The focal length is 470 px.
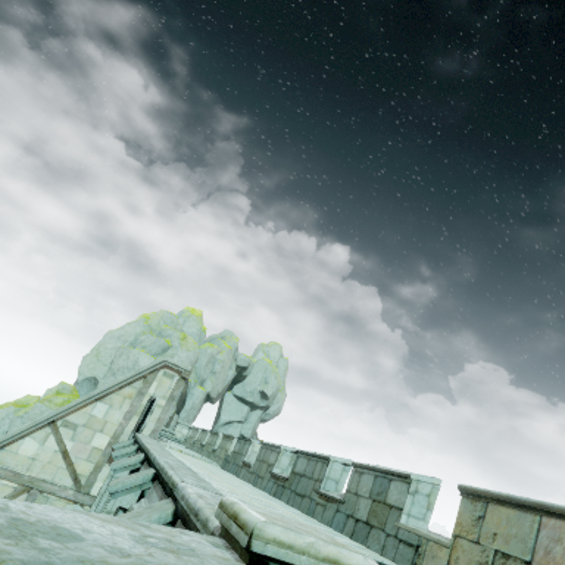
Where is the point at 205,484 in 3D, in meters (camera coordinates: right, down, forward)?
(-1.08, 2.98, 6.82)

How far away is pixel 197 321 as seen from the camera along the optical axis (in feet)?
154

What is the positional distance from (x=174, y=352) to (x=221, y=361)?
317 inches

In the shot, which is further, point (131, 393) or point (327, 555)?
point (131, 393)

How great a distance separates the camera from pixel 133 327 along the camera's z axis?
3975 cm

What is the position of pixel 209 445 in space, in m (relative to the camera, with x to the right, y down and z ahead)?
(-3.65, 8.67, 24.68)

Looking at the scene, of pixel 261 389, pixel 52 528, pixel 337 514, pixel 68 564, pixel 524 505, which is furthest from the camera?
pixel 261 389

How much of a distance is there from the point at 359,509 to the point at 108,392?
1414 centimetres

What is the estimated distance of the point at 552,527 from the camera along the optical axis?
16.0 ft

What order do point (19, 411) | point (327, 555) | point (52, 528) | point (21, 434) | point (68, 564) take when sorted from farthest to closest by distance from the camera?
point (19, 411), point (21, 434), point (327, 555), point (52, 528), point (68, 564)

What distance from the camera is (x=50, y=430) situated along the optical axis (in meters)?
19.3

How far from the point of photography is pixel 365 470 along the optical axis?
9281mm

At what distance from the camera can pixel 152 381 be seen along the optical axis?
2082 centimetres

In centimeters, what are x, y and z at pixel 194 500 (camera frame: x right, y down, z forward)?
(-86, 226, 480)

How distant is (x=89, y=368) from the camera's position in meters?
37.9

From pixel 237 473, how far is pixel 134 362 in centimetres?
2058

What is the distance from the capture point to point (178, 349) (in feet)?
125

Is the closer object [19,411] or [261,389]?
[19,411]

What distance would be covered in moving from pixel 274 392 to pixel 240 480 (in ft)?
128

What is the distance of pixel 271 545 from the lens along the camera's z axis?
2.70m

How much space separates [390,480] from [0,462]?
1633cm

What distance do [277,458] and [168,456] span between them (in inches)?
192
